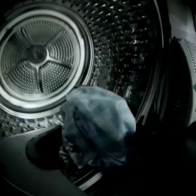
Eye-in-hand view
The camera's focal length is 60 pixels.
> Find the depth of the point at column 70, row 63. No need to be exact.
Approximately 261 millimeters.
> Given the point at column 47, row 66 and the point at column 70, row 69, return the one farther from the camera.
The point at column 70, row 69 is the farther one.
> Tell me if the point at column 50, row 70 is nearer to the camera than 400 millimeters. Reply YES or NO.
YES
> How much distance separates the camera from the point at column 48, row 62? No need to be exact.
192 millimeters, roughly.
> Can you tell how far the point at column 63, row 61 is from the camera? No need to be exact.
It's about 234 millimeters away.
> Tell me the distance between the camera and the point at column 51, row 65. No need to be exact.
208 millimeters, roughly.
